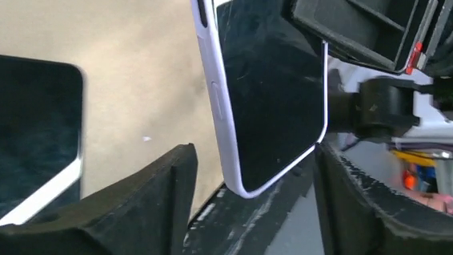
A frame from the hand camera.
Do we move right or left to line up with the phone located at (20, 99)?
Answer:
left
In image terms, is the smooth white case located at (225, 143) left of the end effector? Reply YES or NO.
Answer:
YES
Estimate the distance between the camera and the smooth white case. Give it in millimeters. Roughly is fine. Leave out the unit.
Answer:
151
